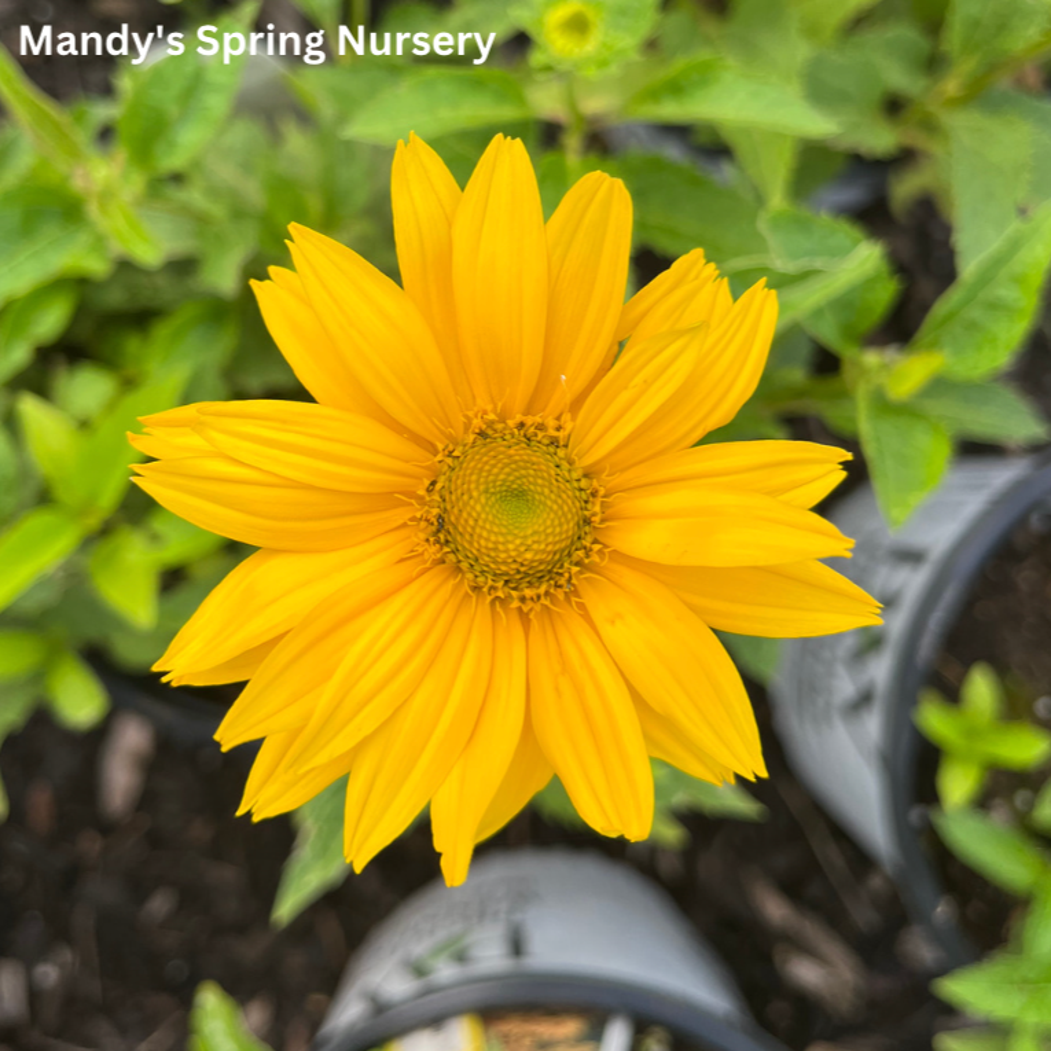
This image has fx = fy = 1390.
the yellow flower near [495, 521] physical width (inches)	3.0
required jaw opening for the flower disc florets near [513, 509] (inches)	0.8
